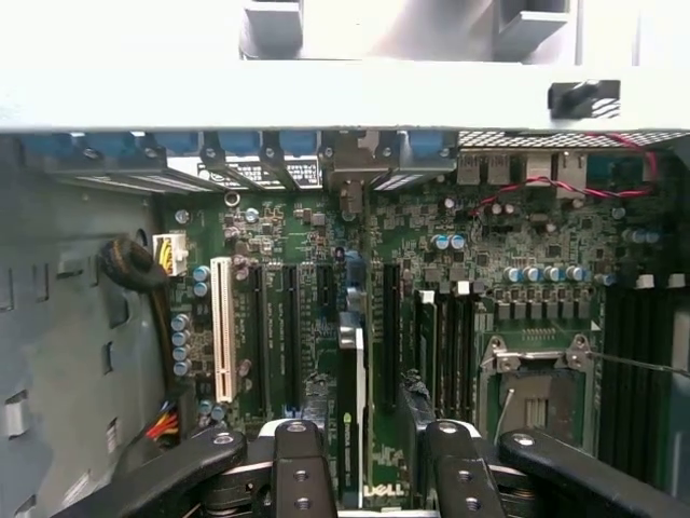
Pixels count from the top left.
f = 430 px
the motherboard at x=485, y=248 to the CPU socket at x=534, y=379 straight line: 3.6 inches
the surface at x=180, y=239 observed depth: 9.7 inches
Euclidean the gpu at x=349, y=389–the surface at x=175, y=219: 5.8 inches
